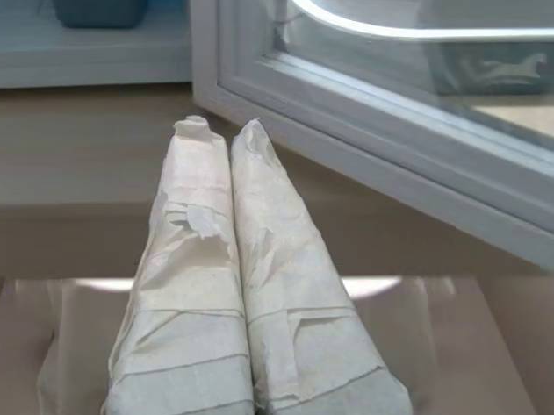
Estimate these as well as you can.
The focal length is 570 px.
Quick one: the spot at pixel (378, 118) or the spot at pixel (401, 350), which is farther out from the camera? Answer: The spot at pixel (401, 350).
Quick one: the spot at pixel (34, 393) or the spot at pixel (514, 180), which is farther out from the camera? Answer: The spot at pixel (34, 393).
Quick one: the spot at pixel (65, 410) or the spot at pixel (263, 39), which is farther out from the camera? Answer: The spot at pixel (65, 410).
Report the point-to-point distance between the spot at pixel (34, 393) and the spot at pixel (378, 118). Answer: Around 68.4 centimeters.
